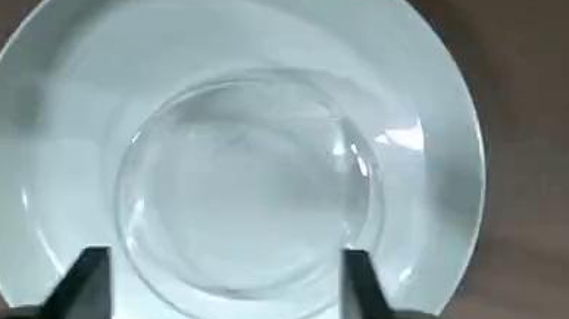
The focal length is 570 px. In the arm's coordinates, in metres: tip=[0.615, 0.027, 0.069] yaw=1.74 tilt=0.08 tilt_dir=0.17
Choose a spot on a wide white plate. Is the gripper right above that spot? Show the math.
Wide white plate: pixel (175, 12)
Going straight down, the gripper lands at: (238, 189)
Error right in the picture ≈ -0.021 m
Error up in the picture ≈ 0.066 m
Picture right, in the arm's axes = (cos(yaw), sin(yaw)) = (cos(1.74), sin(1.74)) = (-0.168, 0.986)
Picture up, in the arm's axes = (-sin(yaw), cos(yaw)) = (-0.986, -0.168)
Move = error right * picture right + error up * picture up = -0.021 * (-0.168, 0.986) + 0.066 * (-0.986, -0.168) = (-0.062, -0.032) m
Goal = tip + move = (0.615, 0.027) + (-0.062, -0.032) = (0.553, -0.005) m
Length of the move = sqrt((-0.062)^2 + (-0.032)^2) = 0.070 m
Lined up (within 0.02 m)? 0.070 >= 0.02, so no
